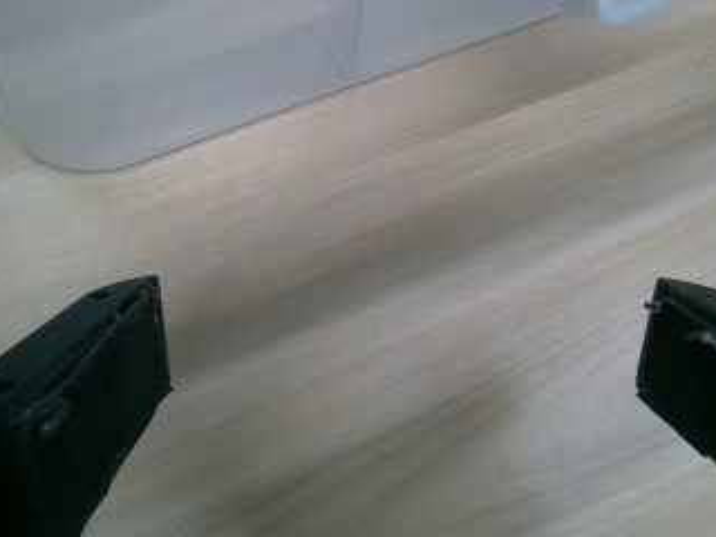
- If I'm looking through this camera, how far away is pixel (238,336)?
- From the lens, pixel (238,336) is about 5.0in away.
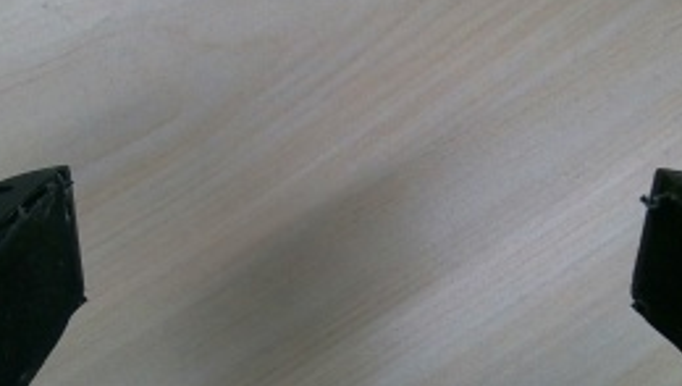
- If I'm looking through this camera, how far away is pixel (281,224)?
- From the lens, pixel (281,224) is about 6.0in away.
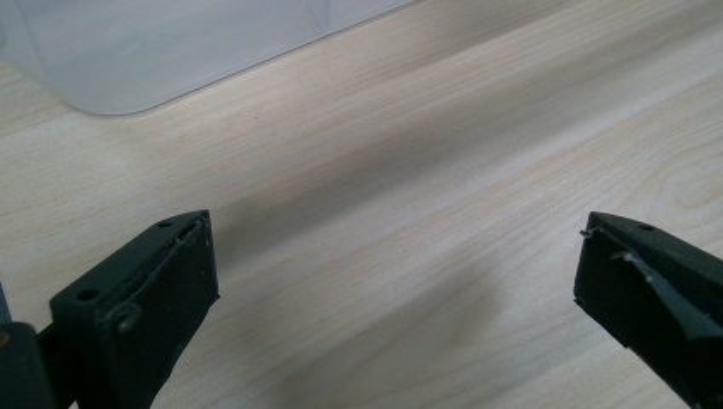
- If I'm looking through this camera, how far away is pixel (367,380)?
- From the lens, pixel (367,380) is about 4.5in away.
